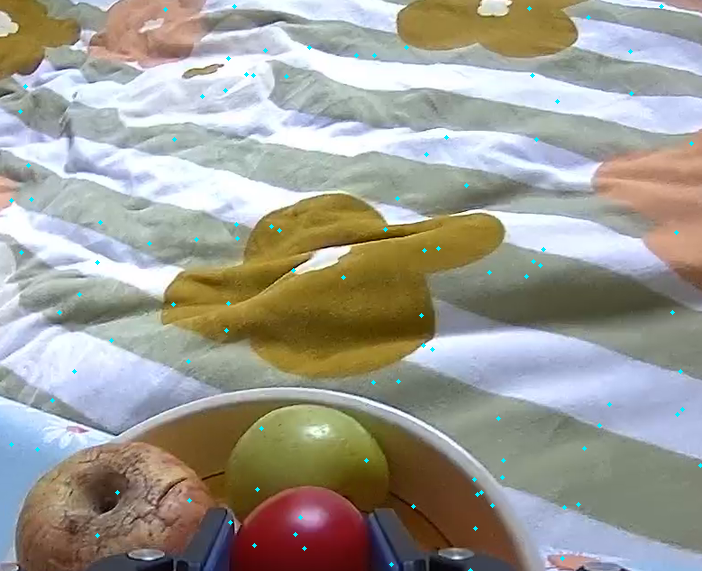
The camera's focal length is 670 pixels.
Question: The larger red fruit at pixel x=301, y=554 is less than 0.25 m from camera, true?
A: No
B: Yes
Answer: B: Yes

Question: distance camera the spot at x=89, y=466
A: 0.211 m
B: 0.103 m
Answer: A: 0.211 m

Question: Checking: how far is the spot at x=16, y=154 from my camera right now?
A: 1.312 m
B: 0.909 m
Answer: B: 0.909 m

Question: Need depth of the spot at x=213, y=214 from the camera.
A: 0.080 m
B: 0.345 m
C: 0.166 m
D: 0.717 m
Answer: D: 0.717 m

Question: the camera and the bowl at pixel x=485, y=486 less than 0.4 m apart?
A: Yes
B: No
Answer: A: Yes

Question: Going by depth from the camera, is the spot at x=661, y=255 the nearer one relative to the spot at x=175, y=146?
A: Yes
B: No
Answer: A: Yes

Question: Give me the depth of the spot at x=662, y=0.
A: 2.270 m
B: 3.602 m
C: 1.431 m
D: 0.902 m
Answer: D: 0.902 m

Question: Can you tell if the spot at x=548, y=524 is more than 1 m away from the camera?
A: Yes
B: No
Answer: B: No

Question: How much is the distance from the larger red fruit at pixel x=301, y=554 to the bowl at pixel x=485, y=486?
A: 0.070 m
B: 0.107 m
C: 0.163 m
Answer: B: 0.107 m

